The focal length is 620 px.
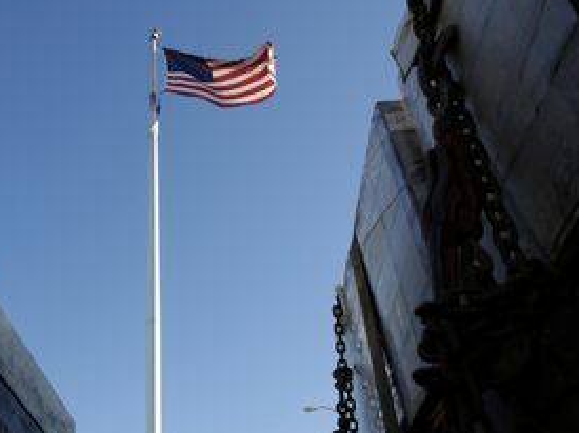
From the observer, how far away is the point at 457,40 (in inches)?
147

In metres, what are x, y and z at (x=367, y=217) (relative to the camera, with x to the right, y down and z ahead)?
(0.62, 0.03, 5.50)

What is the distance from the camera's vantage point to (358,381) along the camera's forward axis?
21.3ft

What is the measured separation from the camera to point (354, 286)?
6158 millimetres

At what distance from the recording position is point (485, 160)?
2453 mm

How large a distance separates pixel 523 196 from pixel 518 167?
14 cm

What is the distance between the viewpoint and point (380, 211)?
16.9ft

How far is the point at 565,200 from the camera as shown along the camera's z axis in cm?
285

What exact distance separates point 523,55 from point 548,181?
0.60 meters

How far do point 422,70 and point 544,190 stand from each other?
0.77 metres

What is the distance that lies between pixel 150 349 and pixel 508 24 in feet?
23.1

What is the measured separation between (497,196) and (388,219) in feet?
9.04

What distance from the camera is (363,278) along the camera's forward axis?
18.0 feet

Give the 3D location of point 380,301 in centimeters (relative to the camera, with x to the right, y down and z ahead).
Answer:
(71, 72, 532)

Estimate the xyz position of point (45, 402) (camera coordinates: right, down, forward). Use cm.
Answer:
(-175, 135, 416)

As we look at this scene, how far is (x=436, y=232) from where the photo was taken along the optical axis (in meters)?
2.70

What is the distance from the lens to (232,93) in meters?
11.5

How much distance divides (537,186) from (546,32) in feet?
2.14
